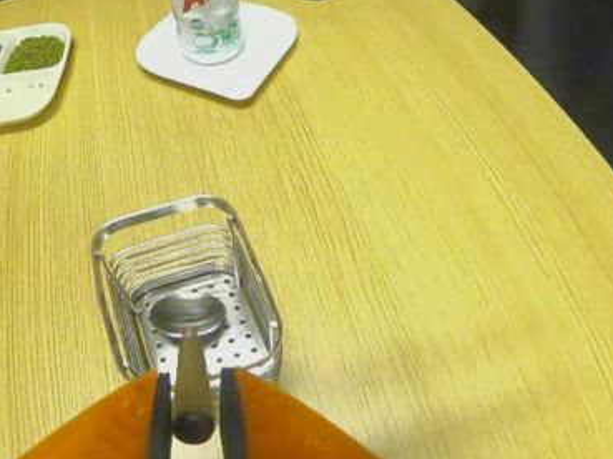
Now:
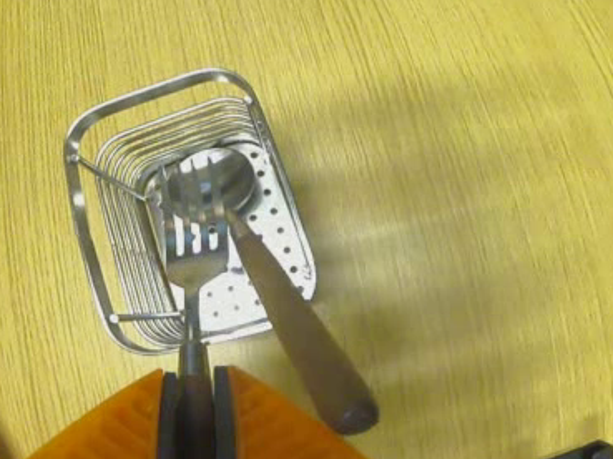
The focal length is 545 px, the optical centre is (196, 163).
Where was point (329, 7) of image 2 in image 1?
[287, 172]
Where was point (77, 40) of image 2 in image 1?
[81, 190]
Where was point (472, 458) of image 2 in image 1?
out of view
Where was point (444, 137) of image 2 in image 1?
[378, 265]
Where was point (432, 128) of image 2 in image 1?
[369, 260]
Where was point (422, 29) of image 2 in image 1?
[360, 187]
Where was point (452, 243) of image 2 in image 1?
[389, 345]
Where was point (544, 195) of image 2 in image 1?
[463, 304]
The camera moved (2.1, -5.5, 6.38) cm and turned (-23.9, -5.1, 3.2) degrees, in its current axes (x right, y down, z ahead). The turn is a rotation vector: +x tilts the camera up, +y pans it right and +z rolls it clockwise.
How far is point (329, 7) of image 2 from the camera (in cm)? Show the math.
Match in image 1: (287, 172)
Lens distortion: too large to triangulate
Estimated depth ≈ 30.0 cm
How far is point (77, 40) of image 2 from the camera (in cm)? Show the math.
Match in image 1: (81, 190)
Lens distortion: too large to triangulate
Estimated depth ≈ 34.2 cm
